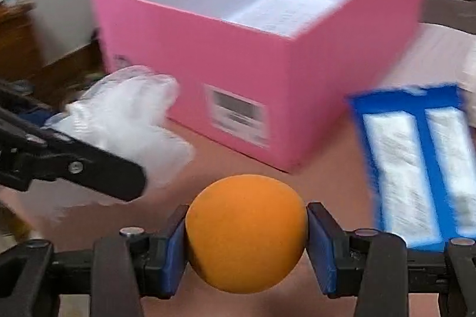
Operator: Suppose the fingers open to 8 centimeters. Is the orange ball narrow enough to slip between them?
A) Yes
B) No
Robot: A) Yes
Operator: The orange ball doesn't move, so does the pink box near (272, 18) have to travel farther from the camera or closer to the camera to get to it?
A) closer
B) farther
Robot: A) closer
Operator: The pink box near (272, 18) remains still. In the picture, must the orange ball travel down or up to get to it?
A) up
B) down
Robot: A) up
